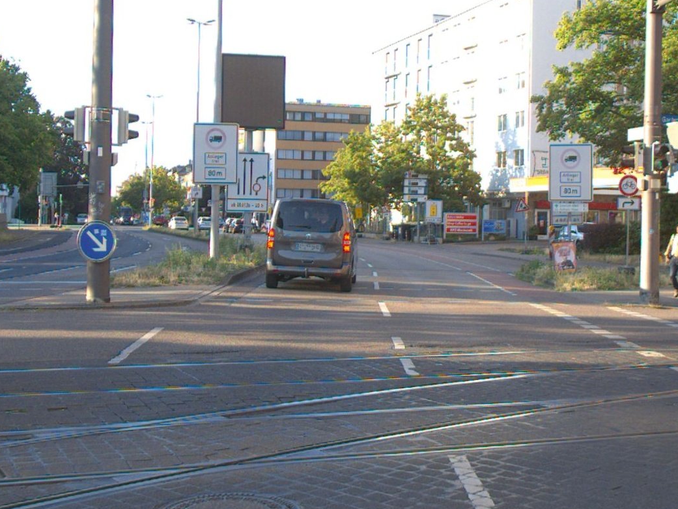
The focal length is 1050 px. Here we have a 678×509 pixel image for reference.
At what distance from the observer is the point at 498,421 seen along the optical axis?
8585 mm

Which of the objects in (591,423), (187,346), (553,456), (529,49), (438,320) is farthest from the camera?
(529,49)

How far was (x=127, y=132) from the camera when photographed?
17778mm

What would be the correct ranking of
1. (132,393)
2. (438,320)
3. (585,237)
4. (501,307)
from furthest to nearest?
(585,237)
(501,307)
(438,320)
(132,393)

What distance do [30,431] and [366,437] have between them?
248 centimetres

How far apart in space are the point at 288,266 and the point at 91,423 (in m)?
13.6

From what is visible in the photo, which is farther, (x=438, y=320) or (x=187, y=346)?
(x=438, y=320)

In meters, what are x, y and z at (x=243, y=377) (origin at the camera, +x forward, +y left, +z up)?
(10.63, 0.97, -1.18)

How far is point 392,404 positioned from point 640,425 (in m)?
2.08

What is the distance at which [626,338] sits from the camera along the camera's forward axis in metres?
14.9

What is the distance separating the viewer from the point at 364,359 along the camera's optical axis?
12.4 meters

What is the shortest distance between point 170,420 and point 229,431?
73 cm

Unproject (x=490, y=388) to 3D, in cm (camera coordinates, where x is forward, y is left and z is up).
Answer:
(1025, -147, -124)

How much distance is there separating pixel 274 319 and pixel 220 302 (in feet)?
9.93

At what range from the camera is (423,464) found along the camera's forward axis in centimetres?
693

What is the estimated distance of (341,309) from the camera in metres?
18.8

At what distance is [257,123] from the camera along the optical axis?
40.0 metres

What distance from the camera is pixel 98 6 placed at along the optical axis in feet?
57.5

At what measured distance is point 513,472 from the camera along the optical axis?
6827 millimetres

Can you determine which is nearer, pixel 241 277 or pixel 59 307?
pixel 59 307

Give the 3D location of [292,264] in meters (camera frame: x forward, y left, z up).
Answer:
(21.66, 0.97, -0.20)

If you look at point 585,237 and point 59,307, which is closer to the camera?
point 59,307

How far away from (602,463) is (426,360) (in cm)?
530
